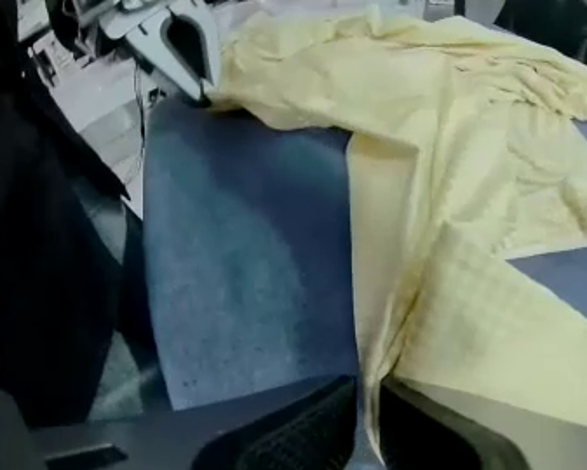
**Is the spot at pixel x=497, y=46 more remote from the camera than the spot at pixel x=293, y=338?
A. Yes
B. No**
A. Yes

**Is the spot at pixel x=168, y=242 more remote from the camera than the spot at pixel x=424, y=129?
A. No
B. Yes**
B. Yes

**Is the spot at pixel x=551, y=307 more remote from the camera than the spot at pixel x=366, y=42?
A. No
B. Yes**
A. No

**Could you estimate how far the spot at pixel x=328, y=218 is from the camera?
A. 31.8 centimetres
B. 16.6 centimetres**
B. 16.6 centimetres

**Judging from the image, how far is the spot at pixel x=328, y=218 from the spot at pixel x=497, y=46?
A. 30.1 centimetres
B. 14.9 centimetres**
A. 30.1 centimetres

